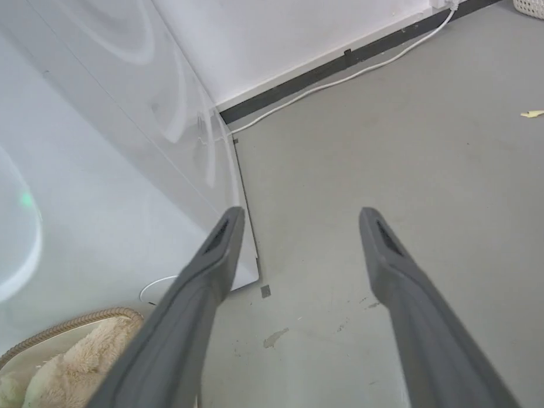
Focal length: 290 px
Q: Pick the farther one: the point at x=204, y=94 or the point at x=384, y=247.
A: The point at x=204, y=94
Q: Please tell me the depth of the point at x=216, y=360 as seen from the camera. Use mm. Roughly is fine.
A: 478 mm
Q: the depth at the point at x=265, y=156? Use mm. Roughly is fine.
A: 743 mm
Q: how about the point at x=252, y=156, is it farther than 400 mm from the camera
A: Yes
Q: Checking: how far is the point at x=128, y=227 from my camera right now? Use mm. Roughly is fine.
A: 330 mm
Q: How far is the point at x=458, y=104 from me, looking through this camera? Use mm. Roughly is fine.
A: 600 mm
